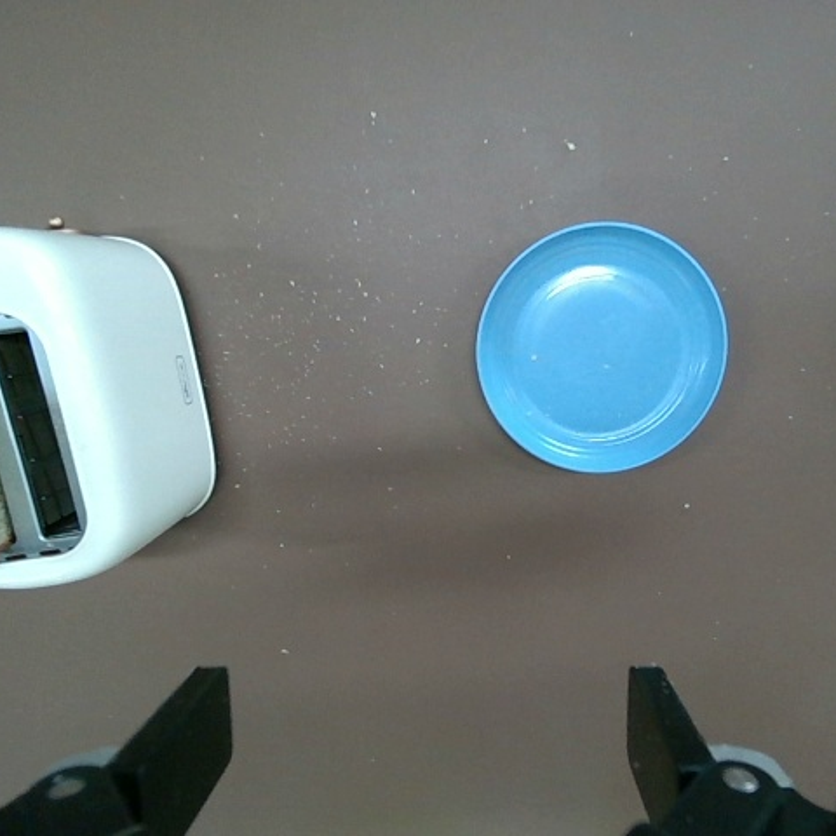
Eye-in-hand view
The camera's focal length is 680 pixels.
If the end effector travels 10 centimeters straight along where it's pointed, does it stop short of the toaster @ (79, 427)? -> yes
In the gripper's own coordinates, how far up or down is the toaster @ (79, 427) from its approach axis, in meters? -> up 0.040 meters
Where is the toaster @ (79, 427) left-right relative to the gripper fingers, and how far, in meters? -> left 0.226 meters
